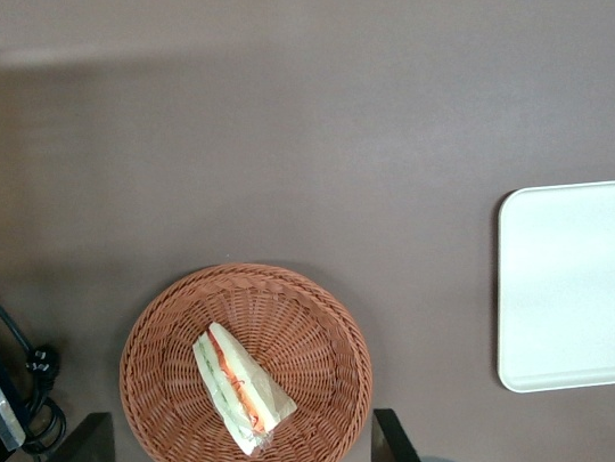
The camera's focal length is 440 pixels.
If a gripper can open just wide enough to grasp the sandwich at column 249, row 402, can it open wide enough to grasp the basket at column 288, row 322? No.
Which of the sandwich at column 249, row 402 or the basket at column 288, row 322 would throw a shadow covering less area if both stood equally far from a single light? The sandwich.
